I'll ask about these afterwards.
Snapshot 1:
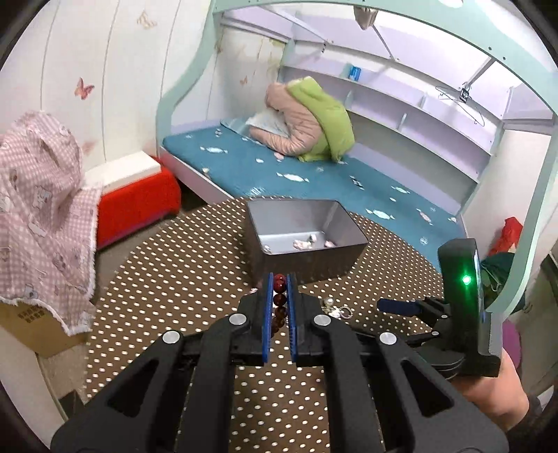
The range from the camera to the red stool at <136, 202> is 95.7 centimetres.
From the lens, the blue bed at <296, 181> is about 109.5 centimetres away.
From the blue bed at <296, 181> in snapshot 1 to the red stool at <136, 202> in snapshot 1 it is 87.2 centimetres.
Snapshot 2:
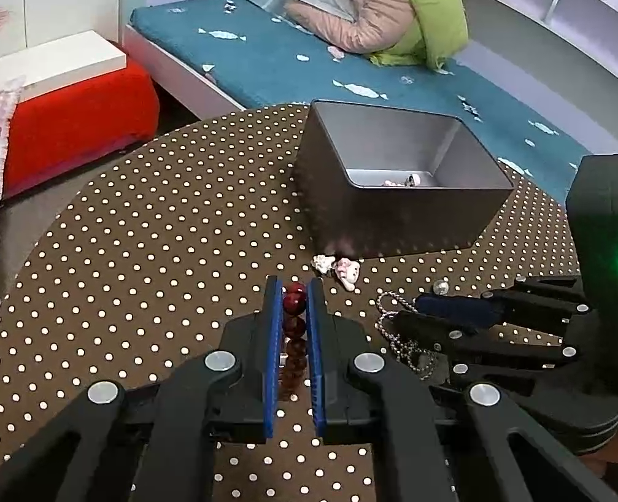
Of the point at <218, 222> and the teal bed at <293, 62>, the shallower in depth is the point at <218, 222>.
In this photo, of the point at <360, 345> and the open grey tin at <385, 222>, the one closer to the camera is the point at <360, 345>.
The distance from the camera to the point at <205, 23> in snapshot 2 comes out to 111.2 centimetres.
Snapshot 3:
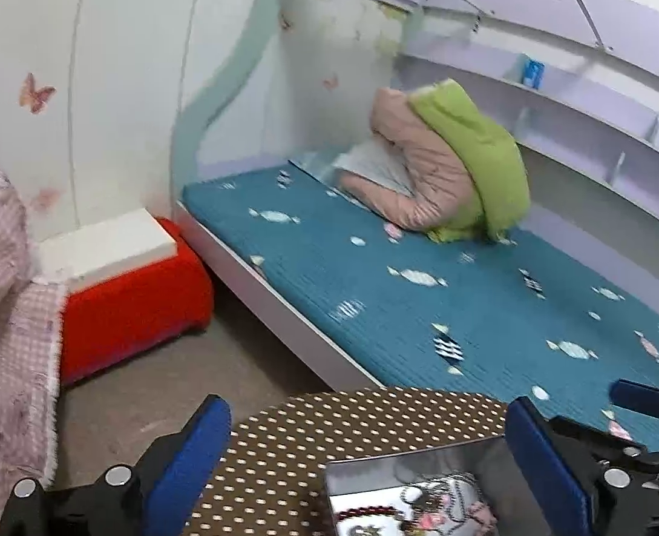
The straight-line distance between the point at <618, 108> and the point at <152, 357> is 200.4 centimetres.
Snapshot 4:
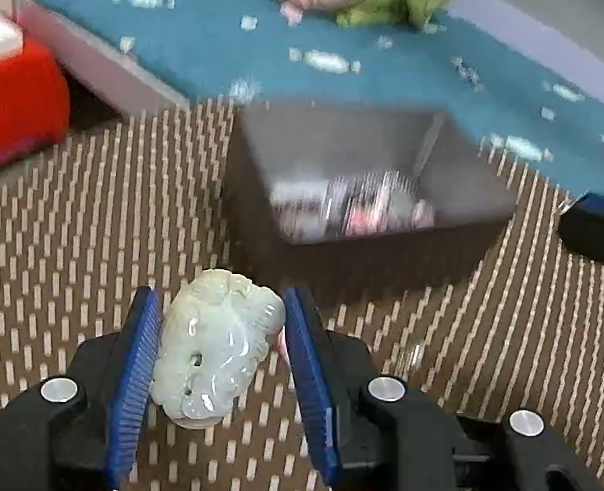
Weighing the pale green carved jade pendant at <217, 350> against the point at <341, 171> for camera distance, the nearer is the pale green carved jade pendant at <217, 350>.
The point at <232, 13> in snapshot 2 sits 121.6 centimetres from the camera.
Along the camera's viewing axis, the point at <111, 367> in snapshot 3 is 108.2 centimetres out.
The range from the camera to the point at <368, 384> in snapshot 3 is 76.3 centimetres.
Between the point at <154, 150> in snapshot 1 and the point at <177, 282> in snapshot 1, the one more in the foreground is the point at <177, 282> in snapshot 1.
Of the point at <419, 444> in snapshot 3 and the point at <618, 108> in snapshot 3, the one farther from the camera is the point at <618, 108> in snapshot 3.
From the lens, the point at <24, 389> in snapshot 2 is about 14.3 centimetres away.
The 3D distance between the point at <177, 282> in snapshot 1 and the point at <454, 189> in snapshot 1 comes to 179.5 centimetres.
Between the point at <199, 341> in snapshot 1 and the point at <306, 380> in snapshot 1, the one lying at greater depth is the point at <306, 380> in snapshot 1.
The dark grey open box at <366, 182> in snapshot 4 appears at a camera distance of 32.3 centimetres.
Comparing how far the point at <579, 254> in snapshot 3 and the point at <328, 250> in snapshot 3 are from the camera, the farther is the point at <579, 254> in snapshot 3.
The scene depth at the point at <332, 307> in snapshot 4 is 25.1 centimetres.
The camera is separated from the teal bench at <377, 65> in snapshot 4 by 110.2 centimetres.
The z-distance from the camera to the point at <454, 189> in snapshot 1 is 121.4 centimetres.
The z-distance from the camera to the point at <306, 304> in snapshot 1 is 9.1 centimetres.
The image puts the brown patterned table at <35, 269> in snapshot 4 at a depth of 21.9 centimetres.
